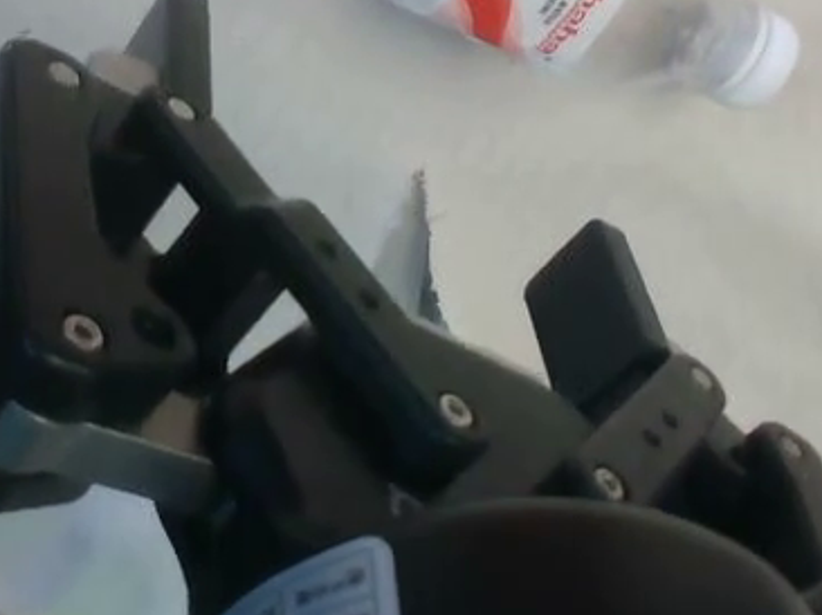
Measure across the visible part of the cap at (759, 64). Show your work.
Real size ≈ 1.9 cm
Edge pixels: (737, 51), (787, 81)
Size in the image = √((787 - 737)² + (81 - 51)²) = 58 px
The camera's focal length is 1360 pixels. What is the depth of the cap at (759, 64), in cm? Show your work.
Depth = focal length × real size / size in the image = 1360 × 1.9 / 58 = 44.6 cm
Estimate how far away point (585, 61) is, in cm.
47.9
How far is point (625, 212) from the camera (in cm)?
51.7
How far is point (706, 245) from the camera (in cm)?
52.6
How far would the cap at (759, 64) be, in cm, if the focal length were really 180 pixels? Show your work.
Depth = focal length × real size / size in the image = 180 × 1.9 / 58 = 5.9 cm
